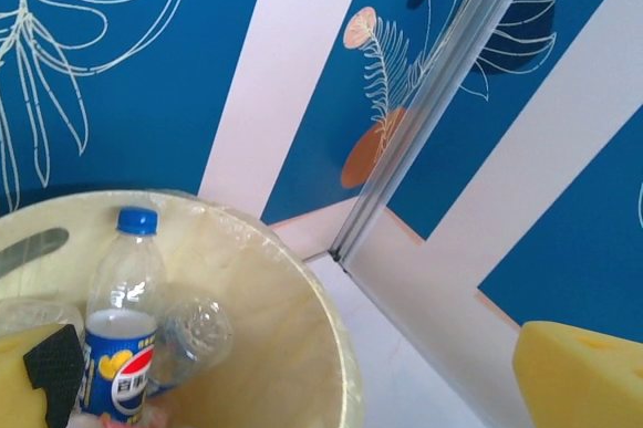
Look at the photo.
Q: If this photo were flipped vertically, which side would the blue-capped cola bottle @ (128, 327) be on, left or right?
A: left
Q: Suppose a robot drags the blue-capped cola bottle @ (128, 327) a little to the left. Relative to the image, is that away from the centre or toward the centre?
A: away from the centre
